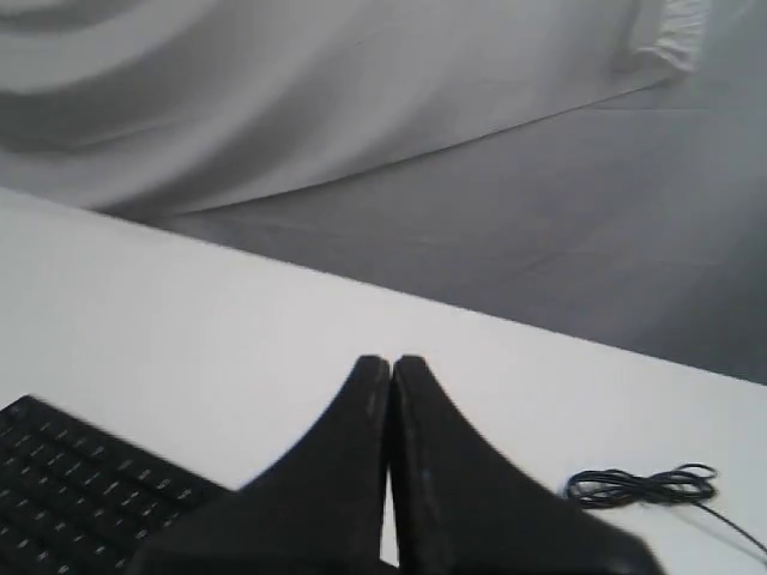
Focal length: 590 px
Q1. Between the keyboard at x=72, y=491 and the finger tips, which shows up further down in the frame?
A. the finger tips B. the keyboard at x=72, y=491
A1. B

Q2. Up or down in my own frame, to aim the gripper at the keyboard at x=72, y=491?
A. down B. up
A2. A

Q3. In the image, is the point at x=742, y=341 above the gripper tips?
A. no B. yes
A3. B

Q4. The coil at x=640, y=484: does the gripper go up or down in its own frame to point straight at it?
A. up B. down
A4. B

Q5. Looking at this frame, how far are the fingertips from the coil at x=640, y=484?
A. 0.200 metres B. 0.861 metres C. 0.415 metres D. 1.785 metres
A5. C

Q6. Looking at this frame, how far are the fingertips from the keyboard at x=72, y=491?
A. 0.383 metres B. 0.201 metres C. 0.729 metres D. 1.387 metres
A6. A

